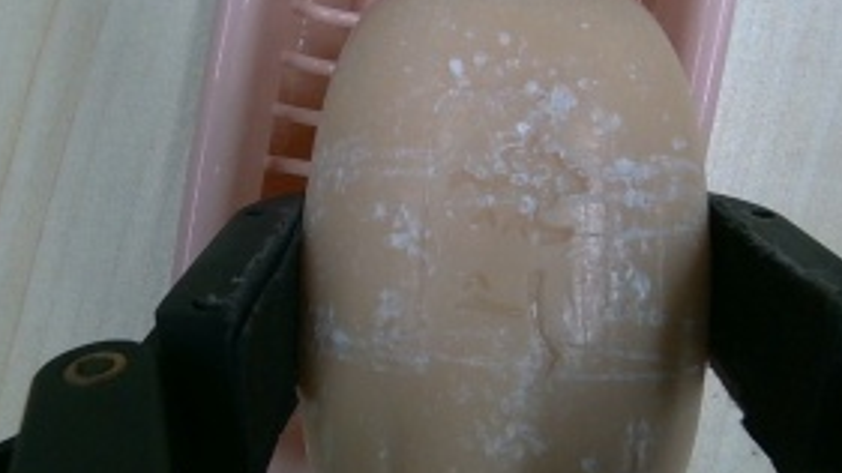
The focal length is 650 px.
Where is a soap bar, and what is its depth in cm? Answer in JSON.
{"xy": [507, 217], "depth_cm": 7.5}
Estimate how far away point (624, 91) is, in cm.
8.0
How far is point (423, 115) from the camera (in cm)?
7.8
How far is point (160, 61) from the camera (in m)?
0.139
